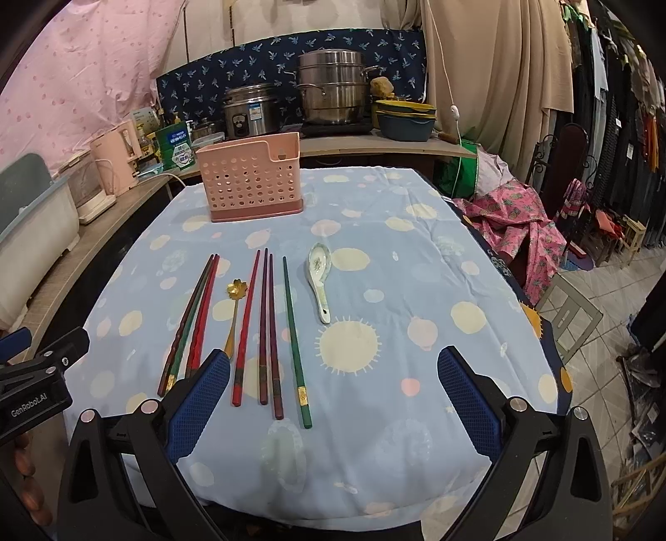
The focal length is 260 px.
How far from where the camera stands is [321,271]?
339 mm

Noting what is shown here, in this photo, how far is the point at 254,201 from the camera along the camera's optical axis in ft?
1.450

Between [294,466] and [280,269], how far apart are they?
248 millimetres

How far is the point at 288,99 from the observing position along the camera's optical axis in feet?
3.529

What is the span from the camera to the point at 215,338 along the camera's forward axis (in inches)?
10.49

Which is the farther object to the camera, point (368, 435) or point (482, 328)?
point (482, 328)

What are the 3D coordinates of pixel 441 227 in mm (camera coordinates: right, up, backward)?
(185, 90, -414)

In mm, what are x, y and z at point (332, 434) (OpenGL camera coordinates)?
(-2, -131, -191)

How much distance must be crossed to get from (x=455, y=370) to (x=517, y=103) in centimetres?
143.0

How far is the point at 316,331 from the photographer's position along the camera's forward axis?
274mm

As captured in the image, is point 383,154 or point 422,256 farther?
point 383,154

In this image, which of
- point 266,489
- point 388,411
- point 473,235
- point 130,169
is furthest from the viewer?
point 130,169

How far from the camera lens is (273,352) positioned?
0.250m

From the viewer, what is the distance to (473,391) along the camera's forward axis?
0.252 ft

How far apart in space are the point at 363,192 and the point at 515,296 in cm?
36.4

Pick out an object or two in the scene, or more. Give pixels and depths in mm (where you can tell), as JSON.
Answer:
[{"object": "tiled floor", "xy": [604, 291]}, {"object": "pink perforated utensil holder", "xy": [254, 183], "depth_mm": 418}, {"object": "gold flower-shaped spoon", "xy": [234, 310], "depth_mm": 298}, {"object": "white ceramic spoon", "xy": [319, 277], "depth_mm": 332}]

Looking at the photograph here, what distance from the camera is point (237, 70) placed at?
0.910m

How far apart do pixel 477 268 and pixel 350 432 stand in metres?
0.281
